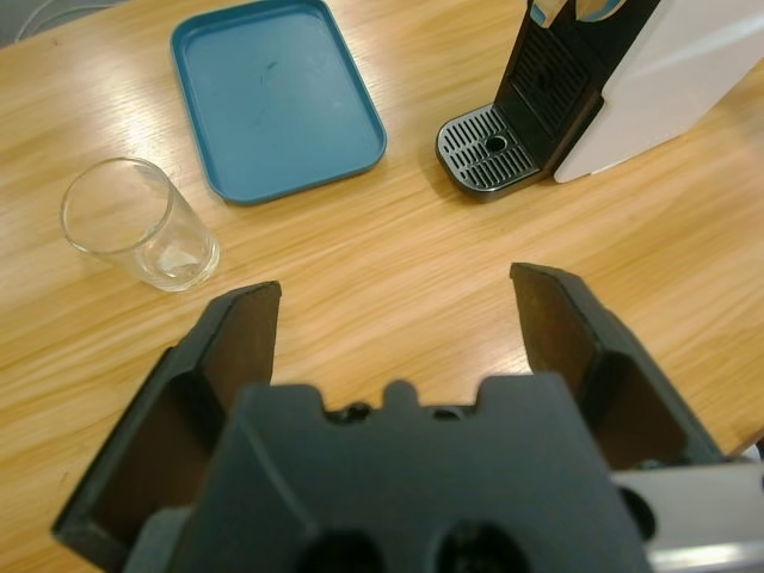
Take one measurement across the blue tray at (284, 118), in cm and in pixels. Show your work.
Physical size ≈ 17.3 cm
Opposite edges: (191, 120), (356, 70)
Size in the image = √((356 − 191)² + (120 − 70)²) = 172 px
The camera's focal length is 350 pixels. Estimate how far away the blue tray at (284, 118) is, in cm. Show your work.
Depth = focal length × physical size ÷ size in the image = 350 × 17.3 ÷ 172 = 35.2 cm
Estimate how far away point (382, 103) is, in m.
0.36
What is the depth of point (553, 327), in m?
0.10
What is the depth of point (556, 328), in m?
0.09
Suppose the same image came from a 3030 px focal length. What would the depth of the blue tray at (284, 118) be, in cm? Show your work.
Depth = focal length × physical size ÷ size in the image = 3030 × 17.3 ÷ 172 = 304.8 cm
